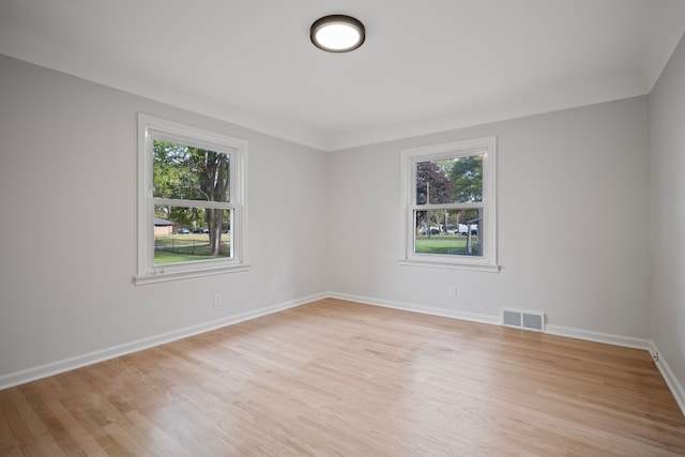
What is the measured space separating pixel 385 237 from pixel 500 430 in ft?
10.0

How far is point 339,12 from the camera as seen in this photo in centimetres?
218

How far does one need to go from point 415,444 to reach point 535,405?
0.94 m

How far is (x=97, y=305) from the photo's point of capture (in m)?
2.82

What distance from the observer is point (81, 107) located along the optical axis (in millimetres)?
2746

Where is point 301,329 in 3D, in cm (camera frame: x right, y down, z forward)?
(-46, 113, 369)

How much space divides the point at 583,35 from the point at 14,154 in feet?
14.1

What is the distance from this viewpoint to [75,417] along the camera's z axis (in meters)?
1.99

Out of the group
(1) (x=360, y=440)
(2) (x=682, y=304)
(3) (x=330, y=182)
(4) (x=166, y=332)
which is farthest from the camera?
(3) (x=330, y=182)

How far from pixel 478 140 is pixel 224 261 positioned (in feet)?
11.1

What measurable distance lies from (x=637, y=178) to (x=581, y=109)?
845mm

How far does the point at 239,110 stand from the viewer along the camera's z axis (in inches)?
156

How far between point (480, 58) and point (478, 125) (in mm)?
1292

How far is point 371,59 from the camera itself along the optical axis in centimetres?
279

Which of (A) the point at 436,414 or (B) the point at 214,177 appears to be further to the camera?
(B) the point at 214,177

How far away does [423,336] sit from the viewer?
11.3 ft

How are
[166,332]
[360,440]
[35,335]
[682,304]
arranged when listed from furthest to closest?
1. [166,332]
2. [35,335]
3. [682,304]
4. [360,440]

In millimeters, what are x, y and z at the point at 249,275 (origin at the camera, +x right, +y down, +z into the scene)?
(-1169, 594, 4145)

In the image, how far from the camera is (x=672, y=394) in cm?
222

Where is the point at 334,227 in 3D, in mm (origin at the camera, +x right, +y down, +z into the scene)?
(-129, -17, 5258)

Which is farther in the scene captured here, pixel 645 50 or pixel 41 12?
pixel 645 50

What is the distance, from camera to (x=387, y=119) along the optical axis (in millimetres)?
4406
